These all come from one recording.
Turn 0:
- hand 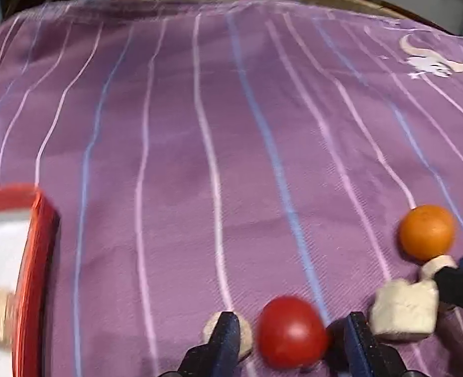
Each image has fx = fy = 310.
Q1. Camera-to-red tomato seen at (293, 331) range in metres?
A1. 0.113 m, roughly.

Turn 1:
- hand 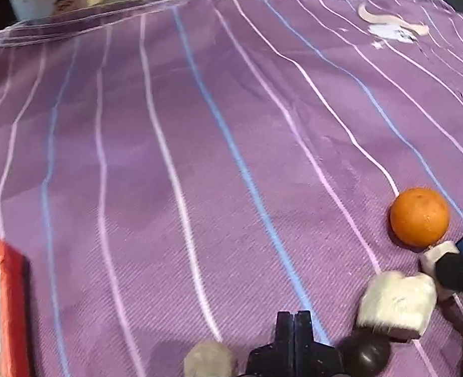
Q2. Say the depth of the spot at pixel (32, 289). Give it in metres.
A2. Roughly 0.147 m from the viewpoint.

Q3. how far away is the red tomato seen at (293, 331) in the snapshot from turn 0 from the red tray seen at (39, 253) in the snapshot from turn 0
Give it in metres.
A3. roughly 0.136 m

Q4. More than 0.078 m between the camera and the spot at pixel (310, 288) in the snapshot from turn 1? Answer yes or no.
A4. Yes.

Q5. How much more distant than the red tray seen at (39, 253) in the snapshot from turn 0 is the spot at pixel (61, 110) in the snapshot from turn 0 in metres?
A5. Looks like 0.100 m.

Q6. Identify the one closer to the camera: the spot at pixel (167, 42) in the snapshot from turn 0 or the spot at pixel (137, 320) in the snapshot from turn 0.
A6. The spot at pixel (137, 320) in the snapshot from turn 0 is closest.

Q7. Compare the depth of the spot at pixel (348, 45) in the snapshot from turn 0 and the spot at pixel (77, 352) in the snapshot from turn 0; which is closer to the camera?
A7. The spot at pixel (77, 352) in the snapshot from turn 0 sits closer.

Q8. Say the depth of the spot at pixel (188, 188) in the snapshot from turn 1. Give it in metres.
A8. It's roughly 0.178 m from the lens.

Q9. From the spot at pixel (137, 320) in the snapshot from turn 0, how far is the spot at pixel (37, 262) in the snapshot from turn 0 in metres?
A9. The distance is about 0.064 m.

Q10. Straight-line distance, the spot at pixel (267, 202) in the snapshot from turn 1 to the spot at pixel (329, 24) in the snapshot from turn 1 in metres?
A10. That's roughly 0.275 m.

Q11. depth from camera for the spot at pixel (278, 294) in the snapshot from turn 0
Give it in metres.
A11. About 0.147 m.

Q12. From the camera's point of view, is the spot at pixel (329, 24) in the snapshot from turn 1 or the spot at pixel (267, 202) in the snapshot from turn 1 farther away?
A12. The spot at pixel (329, 24) in the snapshot from turn 1 sits farther back.

